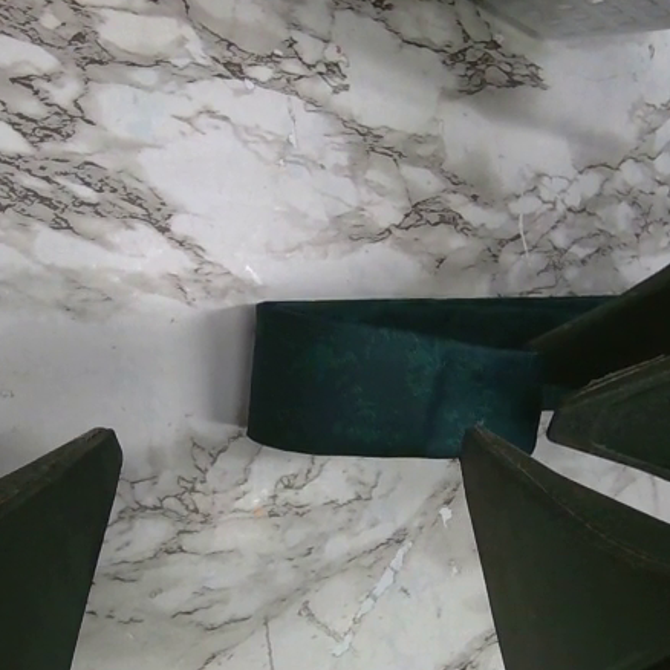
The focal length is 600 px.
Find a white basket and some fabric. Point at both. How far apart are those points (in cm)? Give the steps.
White basket: pixel (575, 23), depth ≈ 25.2 cm
Fabric: pixel (354, 378), depth ≈ 17.9 cm
Gap in the image plane ≈ 17.9 cm
Depth gap = 25.2 - 17.9 = 7.3 cm
Total distance = sqrt(gap in the image plane^2 + depth gap^2) = sqrt(17.9^2 + 7.3^2) = 19.3 cm
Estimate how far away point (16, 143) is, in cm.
16.7
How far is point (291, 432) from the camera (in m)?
0.184
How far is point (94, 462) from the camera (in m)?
0.132
